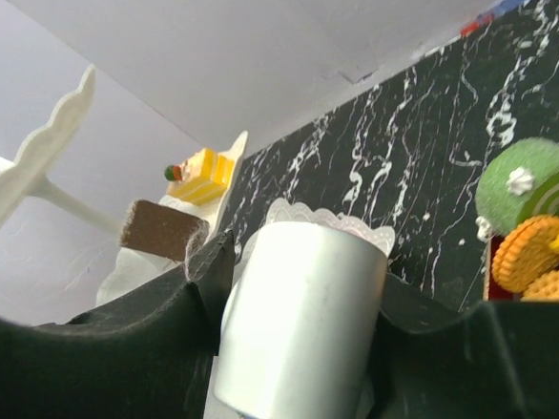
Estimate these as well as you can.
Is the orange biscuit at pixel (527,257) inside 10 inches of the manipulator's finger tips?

yes

